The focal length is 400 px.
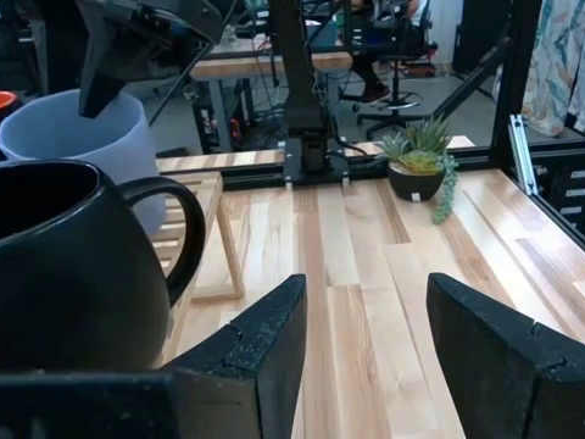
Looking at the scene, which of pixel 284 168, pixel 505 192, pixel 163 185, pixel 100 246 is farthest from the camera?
pixel 284 168

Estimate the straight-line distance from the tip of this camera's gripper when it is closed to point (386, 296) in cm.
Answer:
40.4

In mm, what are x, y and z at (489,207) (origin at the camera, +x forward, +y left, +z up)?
(654, -342, 20)

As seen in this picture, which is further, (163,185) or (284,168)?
(284,168)

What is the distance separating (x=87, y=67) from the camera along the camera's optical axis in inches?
11.75

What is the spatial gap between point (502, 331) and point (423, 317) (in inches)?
16.36

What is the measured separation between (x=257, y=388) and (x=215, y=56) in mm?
2394

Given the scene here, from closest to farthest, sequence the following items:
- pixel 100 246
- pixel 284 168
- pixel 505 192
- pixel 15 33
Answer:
pixel 100 246 → pixel 505 192 → pixel 284 168 → pixel 15 33

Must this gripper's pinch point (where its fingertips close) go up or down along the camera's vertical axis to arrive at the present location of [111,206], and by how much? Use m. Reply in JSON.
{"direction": "up", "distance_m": 0.026}

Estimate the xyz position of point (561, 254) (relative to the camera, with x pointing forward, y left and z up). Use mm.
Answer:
(527, -385, -50)

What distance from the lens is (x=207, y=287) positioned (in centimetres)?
53.9

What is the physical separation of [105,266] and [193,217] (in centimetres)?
7.8

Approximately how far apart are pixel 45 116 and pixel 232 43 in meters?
2.19

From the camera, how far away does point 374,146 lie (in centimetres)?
89.7

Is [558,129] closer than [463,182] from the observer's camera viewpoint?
No

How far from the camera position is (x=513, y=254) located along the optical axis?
1.764ft

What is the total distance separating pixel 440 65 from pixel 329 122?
5.20 metres

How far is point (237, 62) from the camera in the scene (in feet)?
7.01

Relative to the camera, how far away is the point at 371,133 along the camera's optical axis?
11.206 feet

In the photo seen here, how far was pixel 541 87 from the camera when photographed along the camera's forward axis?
365.3 cm

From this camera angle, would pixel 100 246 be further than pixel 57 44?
No

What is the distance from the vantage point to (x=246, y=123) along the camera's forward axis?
3.30 metres

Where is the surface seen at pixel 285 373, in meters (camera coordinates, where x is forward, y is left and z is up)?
(0.077, 0.001, -0.030)

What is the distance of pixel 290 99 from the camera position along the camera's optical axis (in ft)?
2.21

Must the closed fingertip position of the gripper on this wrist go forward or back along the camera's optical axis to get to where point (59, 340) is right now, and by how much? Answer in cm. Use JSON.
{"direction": "forward", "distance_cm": 4.6}

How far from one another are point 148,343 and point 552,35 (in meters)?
4.64

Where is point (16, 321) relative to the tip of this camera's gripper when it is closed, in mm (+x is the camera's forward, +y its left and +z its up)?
(36, 116, -15)
